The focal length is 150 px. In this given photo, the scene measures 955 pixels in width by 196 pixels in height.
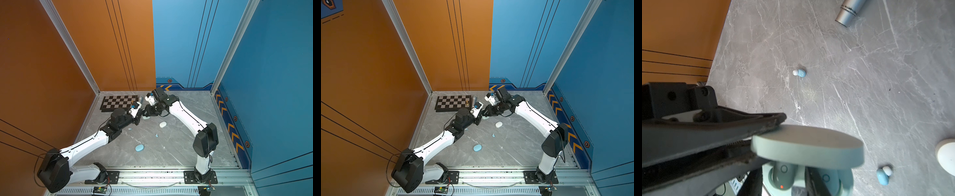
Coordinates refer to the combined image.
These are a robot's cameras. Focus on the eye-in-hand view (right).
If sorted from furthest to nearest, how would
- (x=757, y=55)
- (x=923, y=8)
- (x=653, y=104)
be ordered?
(x=757, y=55) → (x=923, y=8) → (x=653, y=104)

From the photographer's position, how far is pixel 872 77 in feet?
0.886

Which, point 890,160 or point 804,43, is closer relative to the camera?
point 890,160

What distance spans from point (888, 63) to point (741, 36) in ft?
1.294

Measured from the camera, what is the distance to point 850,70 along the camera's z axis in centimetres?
28.7

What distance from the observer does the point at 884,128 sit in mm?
267

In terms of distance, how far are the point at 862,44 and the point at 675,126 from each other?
0.940 ft

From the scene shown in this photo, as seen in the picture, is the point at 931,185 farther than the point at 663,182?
Yes

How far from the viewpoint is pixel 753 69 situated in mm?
422

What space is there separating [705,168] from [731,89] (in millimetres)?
445

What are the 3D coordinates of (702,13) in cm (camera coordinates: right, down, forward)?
(-34.0, -28.0, 48.0)

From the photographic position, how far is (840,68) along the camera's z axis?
0.297 meters

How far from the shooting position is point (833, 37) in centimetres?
30.0

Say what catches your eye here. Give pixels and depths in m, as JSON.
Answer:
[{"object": "raised lid", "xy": [805, 147], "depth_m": 0.069}, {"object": "green earbud", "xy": [782, 174], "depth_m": 0.098}, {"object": "pale green charging case", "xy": [840, 189], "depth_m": 0.097}]

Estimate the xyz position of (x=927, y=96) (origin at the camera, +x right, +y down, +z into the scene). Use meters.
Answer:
(0.182, -0.004, 0.237)

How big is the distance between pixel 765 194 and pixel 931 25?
474 mm

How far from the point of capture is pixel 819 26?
31.3cm

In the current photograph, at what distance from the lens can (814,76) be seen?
32.5cm
